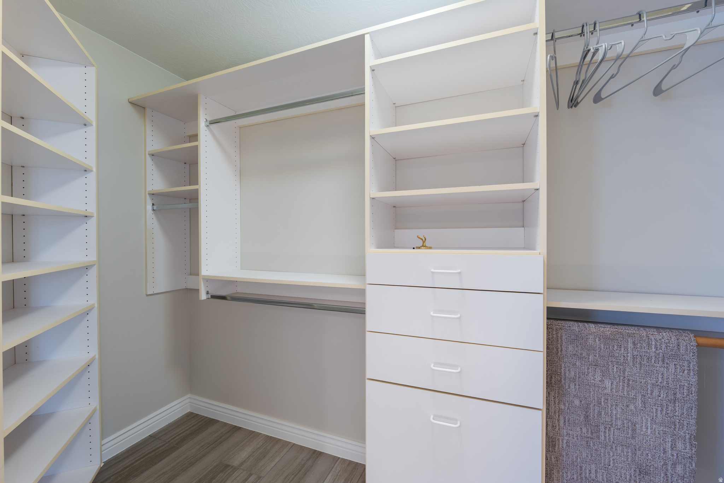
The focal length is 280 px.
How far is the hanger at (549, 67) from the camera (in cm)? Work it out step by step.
Endpoints: (552, 30), (558, 110)
Physical size ≈ 30.2 cm
Apparent size = √((558 − 552)² + (110 − 30)²) = 80 px
Distance = focal length × physical size / apparent size = 280 × 30.2 / 80 = 105.7 cm
